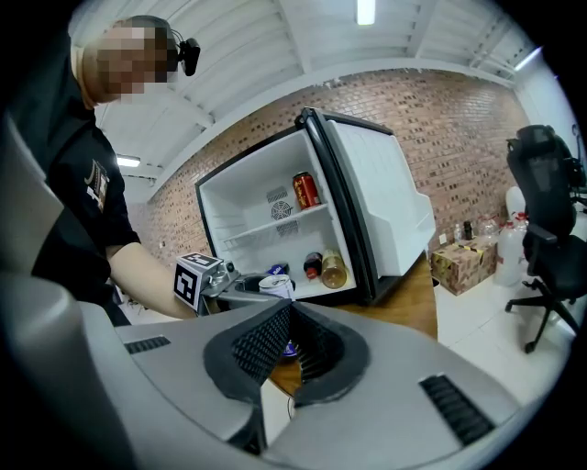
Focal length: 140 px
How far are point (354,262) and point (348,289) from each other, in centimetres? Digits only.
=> 9.0
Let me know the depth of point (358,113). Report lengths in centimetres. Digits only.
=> 125.6
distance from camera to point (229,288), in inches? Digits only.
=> 7.3
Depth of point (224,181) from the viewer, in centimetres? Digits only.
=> 49.3
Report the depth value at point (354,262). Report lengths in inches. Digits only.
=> 13.3
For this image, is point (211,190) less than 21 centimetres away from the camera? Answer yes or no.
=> no
